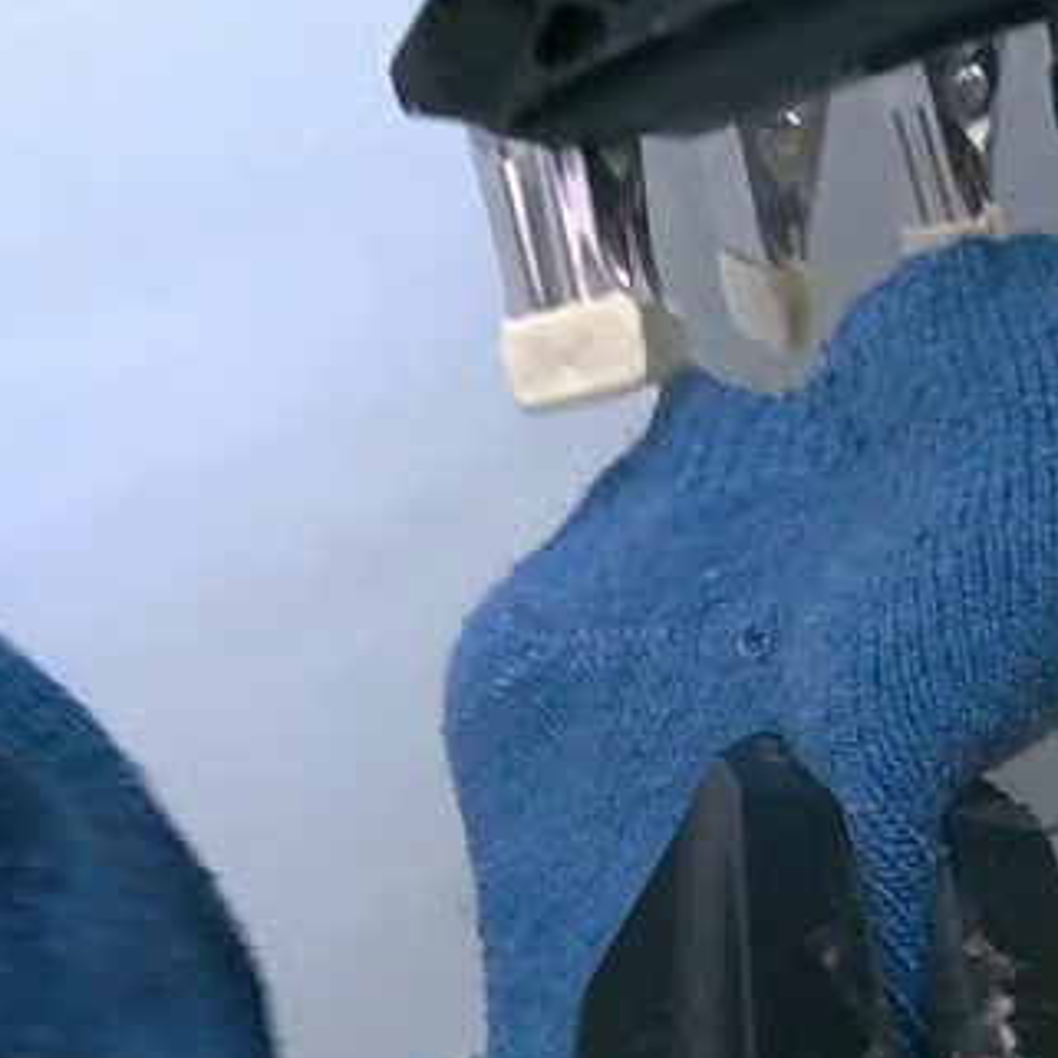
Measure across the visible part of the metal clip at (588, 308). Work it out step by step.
True span ≈ 2.8 cm
Edge pixels: (566, 150), (601, 398)
Span in the image = sqrt((601 - 566)^2 + (398 - 150)^2) = 250 px
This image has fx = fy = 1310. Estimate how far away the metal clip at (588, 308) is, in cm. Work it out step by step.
Depth = focal length * true span / span in the image = 1310 * 2.8 / 250 = 14.7 cm
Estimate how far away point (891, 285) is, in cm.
11.4
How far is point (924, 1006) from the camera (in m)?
0.074
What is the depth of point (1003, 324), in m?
0.099
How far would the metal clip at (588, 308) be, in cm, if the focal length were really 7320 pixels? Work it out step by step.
Depth = focal length * true span / span in the image = 7320 * 2.8 / 250 = 82.0 cm
